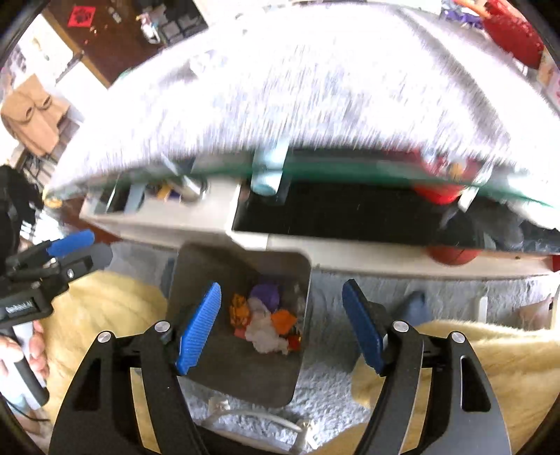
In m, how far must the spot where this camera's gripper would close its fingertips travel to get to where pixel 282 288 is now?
0.300

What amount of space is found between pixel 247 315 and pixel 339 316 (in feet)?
0.615

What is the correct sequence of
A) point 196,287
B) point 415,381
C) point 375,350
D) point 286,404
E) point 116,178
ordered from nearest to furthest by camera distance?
1. point 415,381
2. point 375,350
3. point 116,178
4. point 286,404
5. point 196,287

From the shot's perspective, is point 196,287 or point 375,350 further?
point 196,287

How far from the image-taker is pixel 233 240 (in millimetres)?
304

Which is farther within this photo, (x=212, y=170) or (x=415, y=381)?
(x=212, y=170)

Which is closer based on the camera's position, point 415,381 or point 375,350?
point 415,381

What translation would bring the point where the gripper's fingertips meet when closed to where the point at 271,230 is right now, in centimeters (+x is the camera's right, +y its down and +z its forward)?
(-1.2, -3.7, 15.2)

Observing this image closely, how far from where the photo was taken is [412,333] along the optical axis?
0.064 m

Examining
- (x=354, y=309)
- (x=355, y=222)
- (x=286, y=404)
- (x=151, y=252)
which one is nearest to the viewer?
(x=354, y=309)

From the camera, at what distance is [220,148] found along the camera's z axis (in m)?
0.116

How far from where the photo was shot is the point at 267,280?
439mm

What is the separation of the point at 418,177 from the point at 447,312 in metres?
0.443

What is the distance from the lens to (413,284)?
385 mm

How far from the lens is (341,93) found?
0.356ft

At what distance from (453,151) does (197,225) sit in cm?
31.2

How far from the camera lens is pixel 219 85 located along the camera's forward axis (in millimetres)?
149

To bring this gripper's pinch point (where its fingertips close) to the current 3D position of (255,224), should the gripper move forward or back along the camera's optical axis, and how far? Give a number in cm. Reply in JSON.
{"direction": "forward", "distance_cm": 16.1}

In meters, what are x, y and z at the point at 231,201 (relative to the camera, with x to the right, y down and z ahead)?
(-0.070, -0.042, 0.304)

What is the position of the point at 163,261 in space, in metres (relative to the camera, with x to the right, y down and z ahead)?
(-0.341, 0.091, 0.568)

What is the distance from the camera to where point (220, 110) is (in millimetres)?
131

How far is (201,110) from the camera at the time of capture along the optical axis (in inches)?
5.45

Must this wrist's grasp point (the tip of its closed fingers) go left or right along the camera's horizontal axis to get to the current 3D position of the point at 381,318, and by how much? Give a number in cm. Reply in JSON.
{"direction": "right", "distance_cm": 4.1}

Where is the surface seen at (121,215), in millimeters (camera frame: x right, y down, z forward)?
(-331, -32, 364)

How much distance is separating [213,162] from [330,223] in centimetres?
18.1

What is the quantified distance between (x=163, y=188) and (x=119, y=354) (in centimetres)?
34.7

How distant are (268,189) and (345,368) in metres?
0.381
